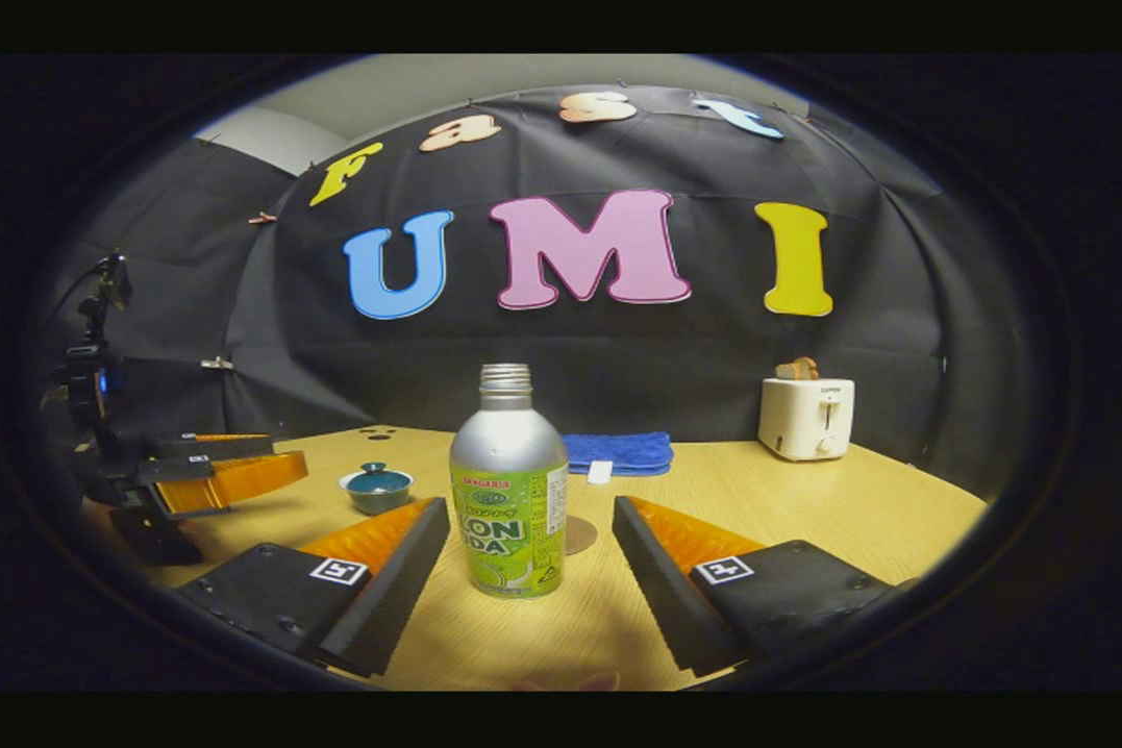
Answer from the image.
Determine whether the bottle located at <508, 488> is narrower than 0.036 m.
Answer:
No
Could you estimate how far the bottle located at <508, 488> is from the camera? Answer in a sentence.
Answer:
Measured from the camera, the bottle located at <508, 488> is 0.18 m away.
